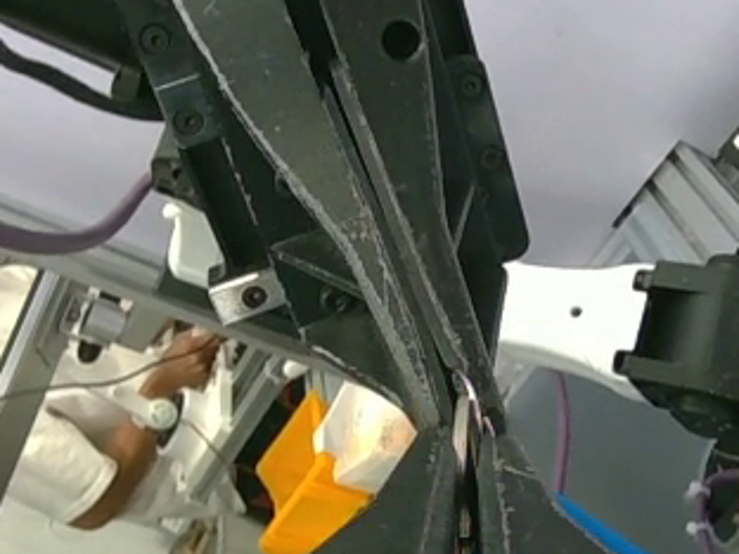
[request] Distance of the surface at x=725, y=237 relative to the surface at x=650, y=467, in inches?
[reply] 7.0 inches
[request] Distance of the surface at x=230, y=491 relative to the surface at x=493, y=519, in inches?
[reply] 57.1 inches
[request] Distance of the surface at x=515, y=207 relative to the surface at x=346, y=316, in inches?
[reply] 2.0 inches
[request] Tell me which of the surface at x=346, y=316 and the surface at x=515, y=124 is more distant from the lens.
[reply] the surface at x=515, y=124
[request] What's the camera's distance to the surface at x=493, y=519, in inches?
[reply] 4.0 inches
[request] what depth is the surface at x=725, y=237 at
Use inches.
[reply] 26.0 inches
[request] Along the viewing direction, how far away is the surface at x=515, y=207, in inches?
[reply] 8.9 inches
